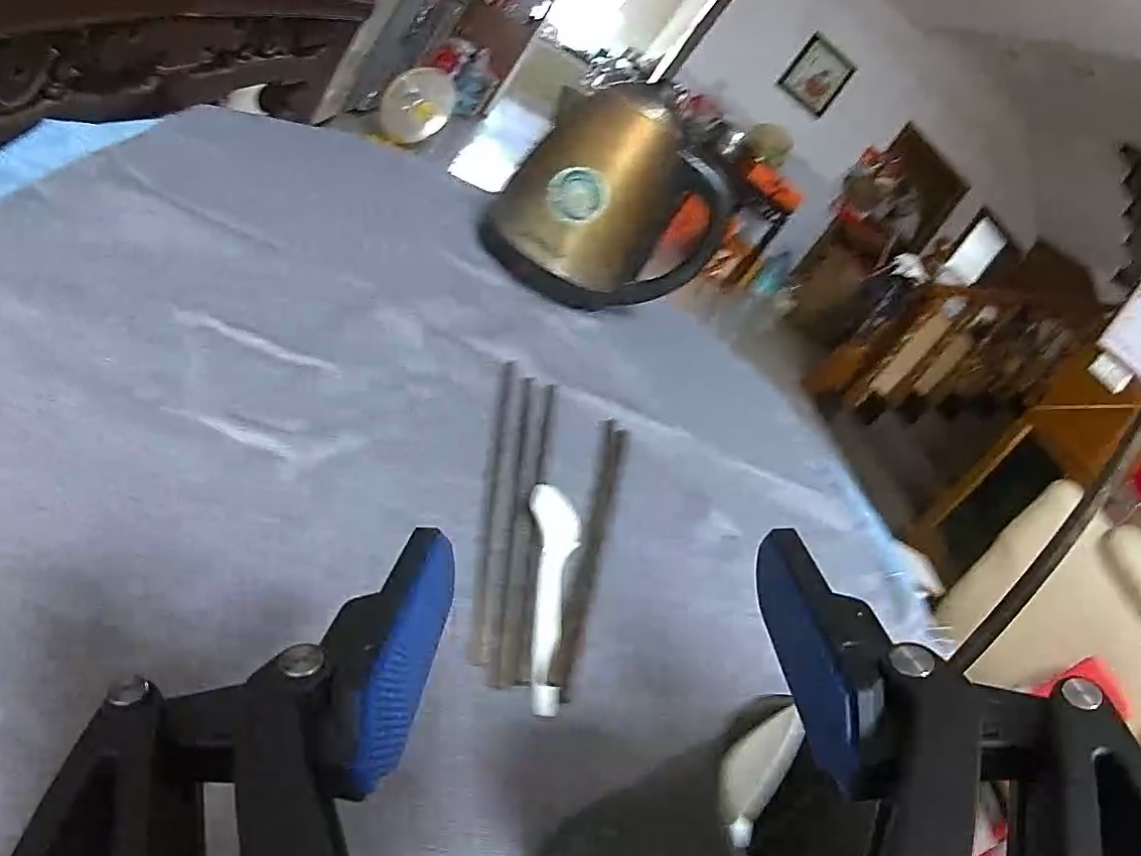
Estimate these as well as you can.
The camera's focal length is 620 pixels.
Question: Across the image, toward the thin metal utensil handle at (509, 370), which way does the cloth at (156, 406) need to go? Left or right?
Answer: right

Question: Image-space vertical direction of the brass kettle at (581, 216) relative to the thin metal utensil handle at (509, 370): up or down?
Answer: up

Question: For the brass kettle at (581, 216) to reach the cloth at (156, 406), which depth direction relative to the camera is needed: farther or closer?
Answer: closer

Question: If the cloth at (156, 406) is the reference, is the thin metal utensil handle at (509, 370) farther from the camera or closer?
Answer: farther

Question: which direction does the brass kettle at (581, 216) need to be dragged to reach the cloth at (156, 406), right or left?
Answer: left

Question: Is the brass kettle at (581, 216) too wide for a 0.1 m grip? (Y/N)
Answer: Y

Question: In the image, to move the brass kettle at (581, 216) to the cloth at (156, 406), is the direction down or up?
Answer: down

